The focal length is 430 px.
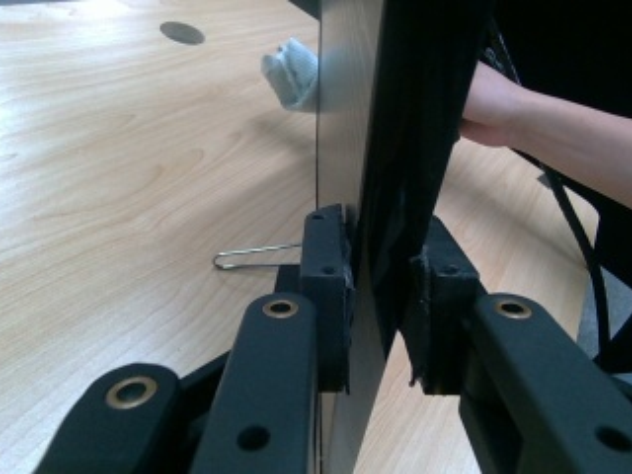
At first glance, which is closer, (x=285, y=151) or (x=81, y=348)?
(x=81, y=348)

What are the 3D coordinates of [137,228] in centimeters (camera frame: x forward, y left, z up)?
(29.3, 12.1, 0.6)

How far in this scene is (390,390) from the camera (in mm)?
277

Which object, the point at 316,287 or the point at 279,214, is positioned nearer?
the point at 316,287

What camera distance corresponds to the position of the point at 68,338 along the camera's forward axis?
231 mm

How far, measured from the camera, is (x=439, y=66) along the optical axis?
0.06 m

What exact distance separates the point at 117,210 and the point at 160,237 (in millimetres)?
36

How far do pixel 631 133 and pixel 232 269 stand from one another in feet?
1.15

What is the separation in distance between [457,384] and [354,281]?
28mm

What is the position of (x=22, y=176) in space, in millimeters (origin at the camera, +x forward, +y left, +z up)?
(289, 196, 40)

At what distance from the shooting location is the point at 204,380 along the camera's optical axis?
7.1cm

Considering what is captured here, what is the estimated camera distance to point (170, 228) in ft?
0.99

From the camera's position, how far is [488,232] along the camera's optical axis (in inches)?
17.10

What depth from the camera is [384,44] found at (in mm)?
61

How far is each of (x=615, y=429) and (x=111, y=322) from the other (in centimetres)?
24.8

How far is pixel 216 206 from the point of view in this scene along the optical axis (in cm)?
33.1

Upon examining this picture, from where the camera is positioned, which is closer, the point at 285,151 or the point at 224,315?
the point at 224,315
